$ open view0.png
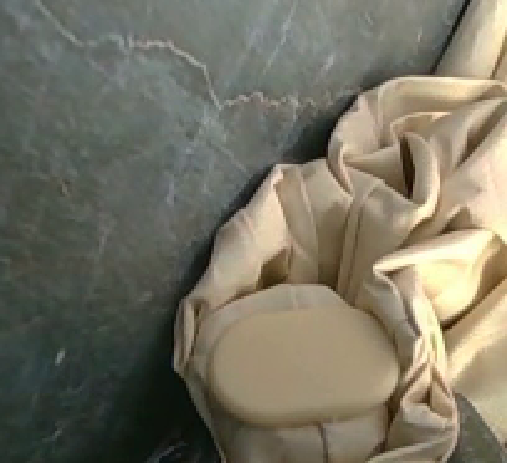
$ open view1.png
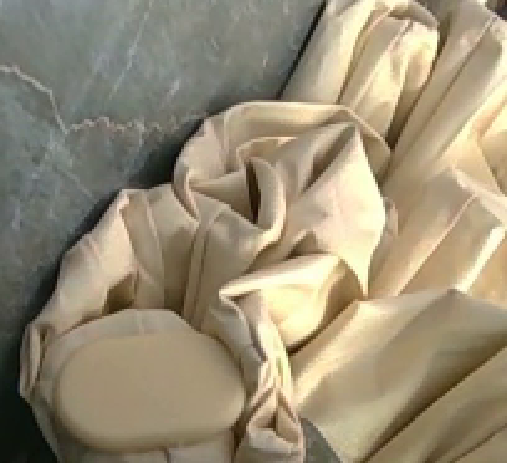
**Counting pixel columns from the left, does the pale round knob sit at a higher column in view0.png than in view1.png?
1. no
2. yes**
2

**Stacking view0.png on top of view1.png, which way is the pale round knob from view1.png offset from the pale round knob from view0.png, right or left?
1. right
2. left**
2

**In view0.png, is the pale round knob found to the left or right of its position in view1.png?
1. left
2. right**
2

